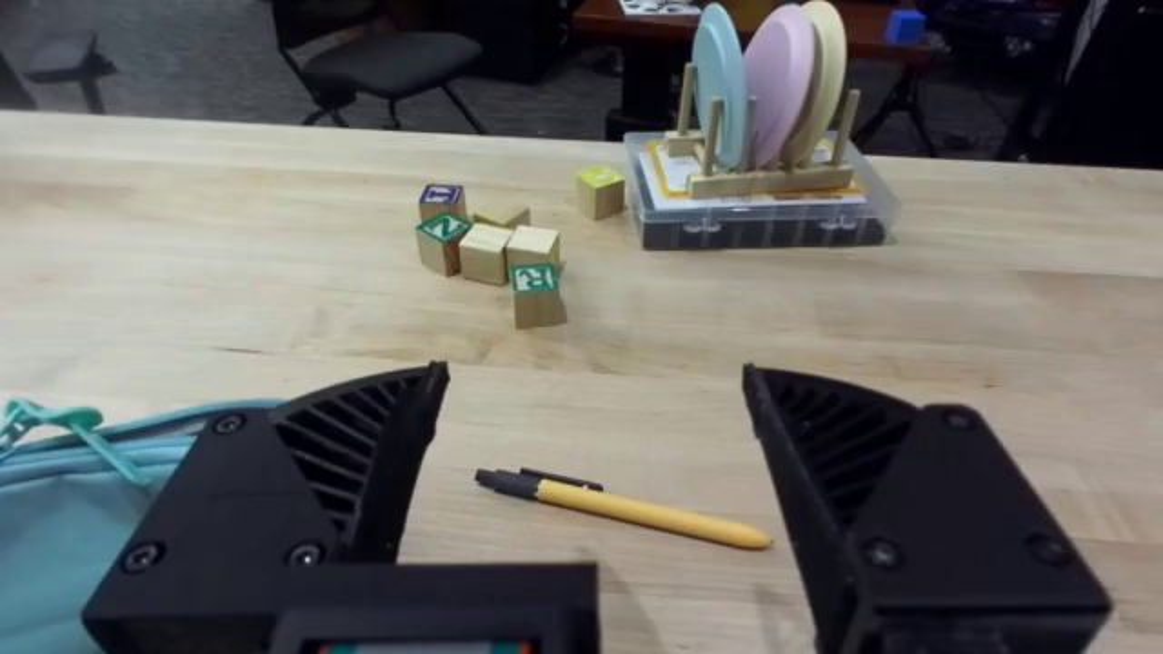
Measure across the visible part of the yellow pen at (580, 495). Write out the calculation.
Real span ≈ 14.7 cm
Endpoints: (476, 472), (769, 538)
Apparent span = √((769 − 476)² + (538 − 472)²) = 300 px
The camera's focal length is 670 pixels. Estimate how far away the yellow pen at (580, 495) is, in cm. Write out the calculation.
Depth = focal length × real span / apparent span = 670 × 14.7 / 300 = 32.8 cm
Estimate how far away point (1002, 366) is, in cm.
41.8
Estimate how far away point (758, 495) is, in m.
0.340
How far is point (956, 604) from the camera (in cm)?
9.8
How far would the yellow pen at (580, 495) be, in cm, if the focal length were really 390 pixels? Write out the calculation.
Depth = focal length × real span / apparent span = 390 × 14.7 / 300 = 19.1 cm
